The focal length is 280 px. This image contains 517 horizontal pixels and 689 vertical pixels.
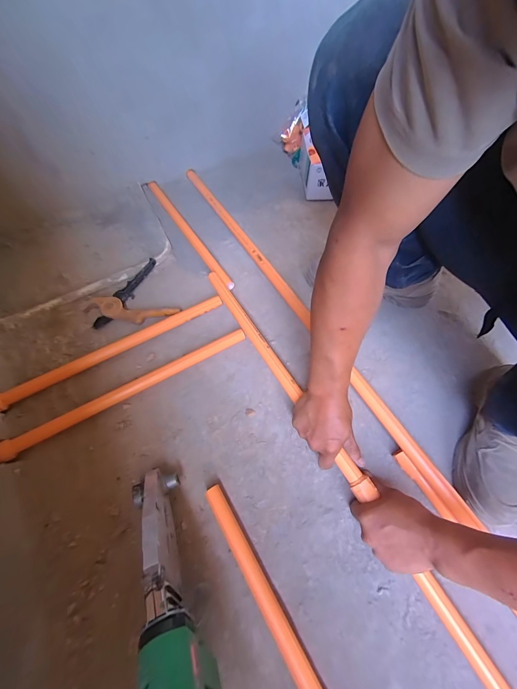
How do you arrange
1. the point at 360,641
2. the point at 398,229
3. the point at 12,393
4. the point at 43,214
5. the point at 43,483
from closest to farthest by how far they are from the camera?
the point at 398,229, the point at 360,641, the point at 43,483, the point at 12,393, the point at 43,214

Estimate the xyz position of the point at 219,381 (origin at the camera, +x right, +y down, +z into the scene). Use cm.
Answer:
(-7.9, 7.4, 56.2)

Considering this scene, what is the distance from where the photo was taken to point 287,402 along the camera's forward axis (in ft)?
1.762

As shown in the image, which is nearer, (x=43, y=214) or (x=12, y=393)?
(x=12, y=393)

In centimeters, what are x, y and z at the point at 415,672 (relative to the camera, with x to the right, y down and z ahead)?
(20.6, 43.0, 36.6)

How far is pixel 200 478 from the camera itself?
1.558 ft

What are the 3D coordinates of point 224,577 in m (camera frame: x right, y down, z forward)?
(-0.050, 0.343, 0.412)

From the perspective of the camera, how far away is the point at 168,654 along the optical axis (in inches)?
10.35

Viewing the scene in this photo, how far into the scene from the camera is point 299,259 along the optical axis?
0.714m

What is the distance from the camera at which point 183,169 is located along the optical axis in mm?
846

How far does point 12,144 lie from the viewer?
626mm

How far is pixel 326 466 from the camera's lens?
0.446 metres

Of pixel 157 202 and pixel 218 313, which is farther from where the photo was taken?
pixel 157 202

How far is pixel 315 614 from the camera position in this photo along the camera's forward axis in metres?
0.391

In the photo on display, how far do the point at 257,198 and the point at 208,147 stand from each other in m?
0.208

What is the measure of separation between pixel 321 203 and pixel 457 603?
35.68 inches

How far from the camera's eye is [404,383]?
55.8 centimetres

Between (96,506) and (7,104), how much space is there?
821 mm

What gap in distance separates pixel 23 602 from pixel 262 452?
0.379 m

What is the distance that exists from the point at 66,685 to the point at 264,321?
0.613 m

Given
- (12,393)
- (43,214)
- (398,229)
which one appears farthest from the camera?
(43,214)

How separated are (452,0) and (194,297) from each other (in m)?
0.595

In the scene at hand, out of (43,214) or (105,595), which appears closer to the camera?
(105,595)
